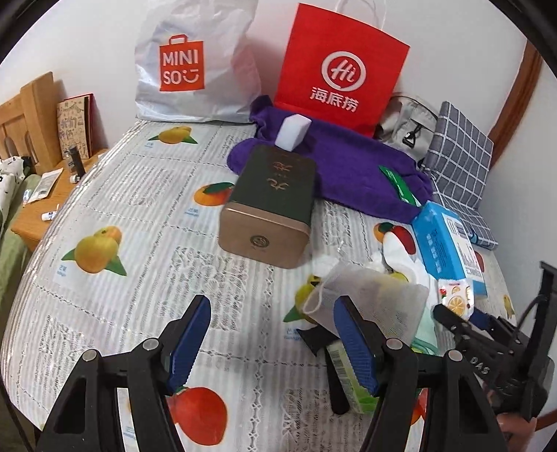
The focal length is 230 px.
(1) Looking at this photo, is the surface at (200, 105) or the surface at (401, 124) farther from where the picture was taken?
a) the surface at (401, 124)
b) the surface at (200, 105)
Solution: a)
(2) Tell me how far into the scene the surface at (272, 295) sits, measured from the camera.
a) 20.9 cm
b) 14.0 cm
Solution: a)
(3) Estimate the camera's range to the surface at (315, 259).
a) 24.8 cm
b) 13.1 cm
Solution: a)
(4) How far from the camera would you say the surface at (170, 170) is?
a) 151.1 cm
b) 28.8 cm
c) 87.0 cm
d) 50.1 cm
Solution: b)
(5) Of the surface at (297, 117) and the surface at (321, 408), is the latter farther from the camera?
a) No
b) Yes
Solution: a)
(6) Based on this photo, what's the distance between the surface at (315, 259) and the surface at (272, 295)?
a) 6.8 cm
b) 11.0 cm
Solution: a)
